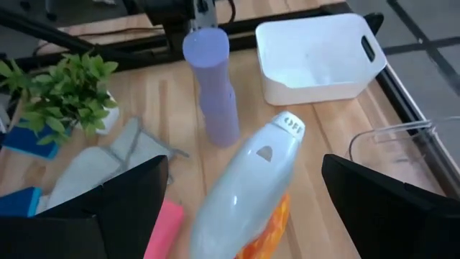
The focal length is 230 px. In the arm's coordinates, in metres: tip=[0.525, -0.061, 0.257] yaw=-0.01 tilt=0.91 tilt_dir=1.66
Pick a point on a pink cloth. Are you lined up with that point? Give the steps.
Pink cloth: pixel (169, 219)
Spot straight below the gripper: (259, 234)
Offset right in the image ≈ -0.117 m
Offset up in the image ≈ 0.015 m
Image right, in the arm's axes = (cos(yaw), sin(yaw)) = (cos(-0.01), sin(-0.01)) = (1.000, -0.010)
Image up, in the arm's axes = (-sin(yaw), cos(yaw)) = (0.010, 1.000)
Move = offset right × image right + offset up × image up = -0.117 × (1.000, -0.010) + 0.015 × (0.010, 1.000) = (-0.117, 0.016) m
New position = tip + move = (0.525, -0.061) + (-0.117, 0.016) = (0.408, -0.045) m
Distance to move = √((-0.117)² + 0.016²) = 0.118 m
Lined up (within 0.02 m)? 0.118 ≥ 0.02, so no
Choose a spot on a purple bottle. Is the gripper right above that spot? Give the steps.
Purple bottle: pixel (205, 46)
Spot straight below the gripper: (259, 234)
Offset right in the image ≈ -0.043 m
Offset up in the image ≈ 0.156 m
Image right, in the arm's axes = (cos(yaw), sin(yaw)) = (cos(-0.01), sin(-0.01)) = (1.000, -0.010)
Image up, in the arm's axes = (-sin(yaw), cos(yaw)) = (0.010, 1.000)
Move = offset right × image right + offset up × image up = -0.043 × (1.000, -0.010) + 0.156 × (0.010, 1.000) = (-0.041, 0.156) m
New position = tip + move = (0.525, -0.061) + (-0.041, 0.156) = (0.484, 0.095) m
Distance to move = √((-0.041)² + 0.156²) = 0.161 m
Lined up (within 0.02 m)? 0.161 ≥ 0.02, so no
